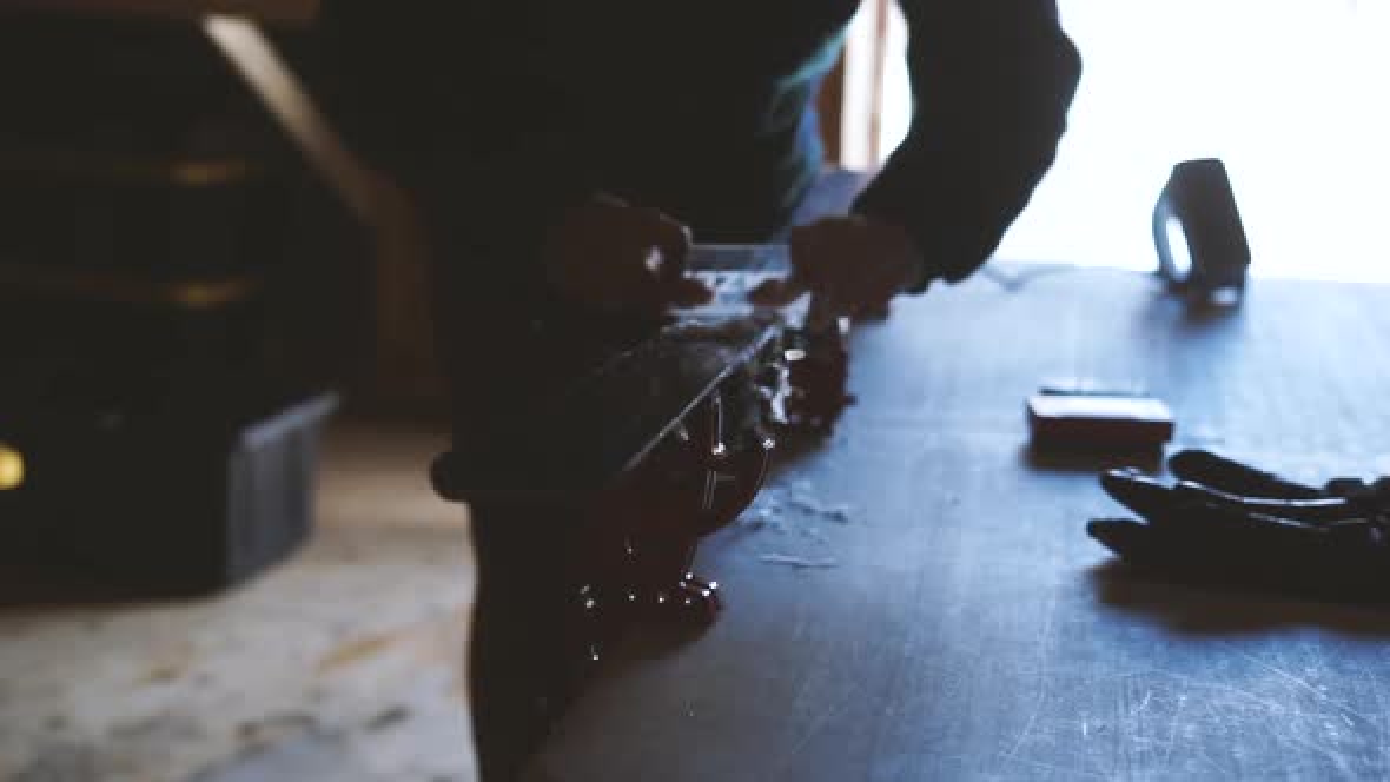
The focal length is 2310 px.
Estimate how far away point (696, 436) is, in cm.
146.1
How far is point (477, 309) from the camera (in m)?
1.96
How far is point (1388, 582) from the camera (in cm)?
155.8
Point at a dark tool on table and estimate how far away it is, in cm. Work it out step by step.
Position in the image: (1202, 234)
Opposite edges: (1190, 161), (1212, 302)
Apparent size = √((1212 - 1190)² + (302 - 161)²) = 143 px
True size ≈ 14.0 cm
Distance = focal length × true size / apparent size = 2310 × 14.0 / 143 = 226.2 cm
